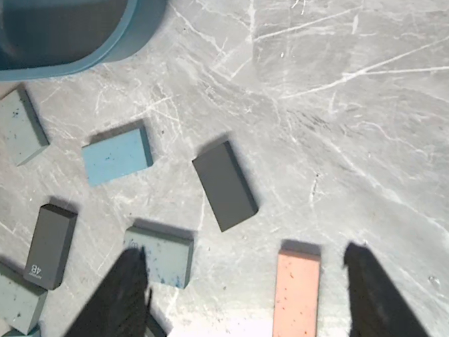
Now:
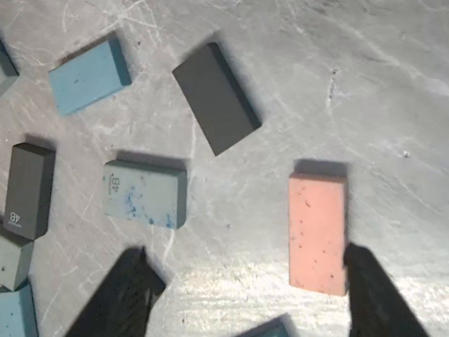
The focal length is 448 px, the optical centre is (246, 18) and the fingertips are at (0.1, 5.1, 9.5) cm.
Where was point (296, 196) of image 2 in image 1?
[283, 268]
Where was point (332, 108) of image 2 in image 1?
[313, 202]
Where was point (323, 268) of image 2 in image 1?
[299, 326]
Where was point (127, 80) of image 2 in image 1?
[150, 161]
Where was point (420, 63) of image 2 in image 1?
[379, 176]
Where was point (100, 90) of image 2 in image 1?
[128, 168]
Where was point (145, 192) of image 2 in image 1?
[160, 256]
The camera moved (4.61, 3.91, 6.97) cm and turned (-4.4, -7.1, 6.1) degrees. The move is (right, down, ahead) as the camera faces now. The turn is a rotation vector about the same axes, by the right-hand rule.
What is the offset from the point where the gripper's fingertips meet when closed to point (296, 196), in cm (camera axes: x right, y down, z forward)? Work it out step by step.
Same point in image 1: (283, 268)
Lens distortion: small
Without the rotation = (283, 268) rotated by (4.4, 7.1, -6.1) degrees = (361, 221)
Shift in x = 361 − 296 = 65 px
Pixels from centre = 361 − 246 = 115 px
Depth = (focal length × move right − pixels from centre × move ahead) ÷ shift = (448 × 4.61 − 115 × 6.97) ÷ 65 = (2065.28 − 801.55) ÷ 65 = 1263.73 ÷ 65 = 19.4 cm
Right of the camera ≈ 2.2 cm
Down from the camera ≈ 7.2 cm
From the fingertips = (right, down, depth) − fingertips = (2.2, 7.2, 19.4) − (0.1, 5.1, 9.5) = (2.1, 2.1, 9.9) cm
Would the fingertips close on that exact spot? no
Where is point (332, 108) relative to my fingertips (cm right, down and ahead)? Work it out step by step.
Same point in image 1: (313, 202)
Lens distortion: small
Without the rotation = (313, 202) rotated by (4.4, 7.1, -6.1) degrees = (386, 157)
Shift in x = 386 − 332 = 54 px
Pixels from centre = 386 − 246 = 140 px
Depth = (focal length × move right − pixels from centre × move ahead) ÷ shift = (448 × 4.61 − 140 × 6.97) ÷ 54 = (2065.28 − 975.8) ÷ 54 = 1089.48 ÷ 54 = 20.2 cm
Right of the camera ≈ 3.9 cm
Down from the camera ≈ 3.8 cm
From the fingertips = (right, down, depth) − fingertips = (3.9, 3.8, 20.2) − (0.1, 5.1, 9.5) = (3.8, -1.3, 10.7) cm
Would the fingertips close on that exact spot? no
